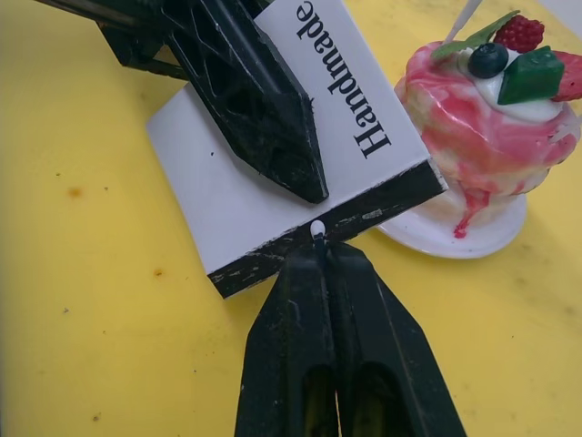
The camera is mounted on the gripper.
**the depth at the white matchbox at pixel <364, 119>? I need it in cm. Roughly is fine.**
10

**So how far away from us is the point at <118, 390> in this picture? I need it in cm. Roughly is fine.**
13

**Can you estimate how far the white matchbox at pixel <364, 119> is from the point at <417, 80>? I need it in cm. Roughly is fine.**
7

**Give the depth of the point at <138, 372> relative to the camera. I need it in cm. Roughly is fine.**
13

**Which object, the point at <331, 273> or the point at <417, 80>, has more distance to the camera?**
point at <417, 80>

